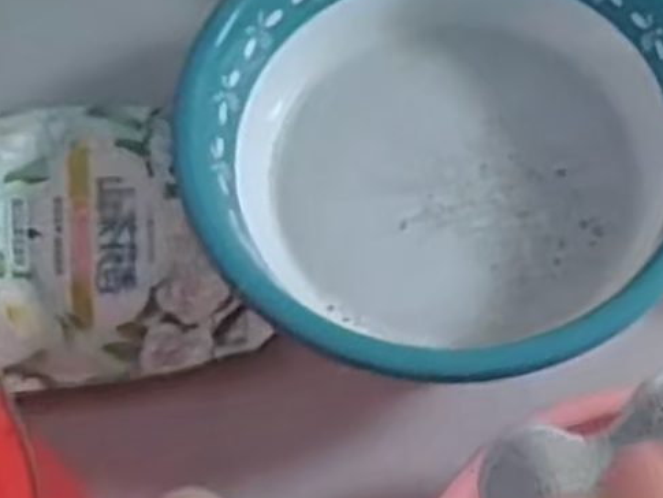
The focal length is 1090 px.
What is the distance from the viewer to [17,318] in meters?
0.824

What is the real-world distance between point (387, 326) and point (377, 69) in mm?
217

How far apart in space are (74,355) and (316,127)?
0.795 feet

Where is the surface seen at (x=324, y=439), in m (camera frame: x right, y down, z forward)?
(-0.004, 0.147, 0.854)

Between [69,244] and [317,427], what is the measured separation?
226 millimetres

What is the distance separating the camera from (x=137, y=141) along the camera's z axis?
0.884 meters

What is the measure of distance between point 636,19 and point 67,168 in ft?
1.435

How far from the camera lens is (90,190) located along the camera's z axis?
2.854 feet

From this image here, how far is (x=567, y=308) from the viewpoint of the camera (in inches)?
30.63

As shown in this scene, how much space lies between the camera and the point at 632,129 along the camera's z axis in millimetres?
824

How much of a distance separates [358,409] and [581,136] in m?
0.273

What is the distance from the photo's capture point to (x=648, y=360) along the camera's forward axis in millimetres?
778

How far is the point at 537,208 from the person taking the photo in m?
0.810

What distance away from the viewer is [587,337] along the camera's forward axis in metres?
0.697

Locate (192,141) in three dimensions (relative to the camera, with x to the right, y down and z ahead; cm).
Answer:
(-9.0, -7.2, 77.9)

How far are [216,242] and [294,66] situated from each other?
0.219 m

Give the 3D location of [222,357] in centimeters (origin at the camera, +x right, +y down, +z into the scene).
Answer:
(-7.7, 8.1, 83.3)

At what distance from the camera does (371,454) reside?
851 mm
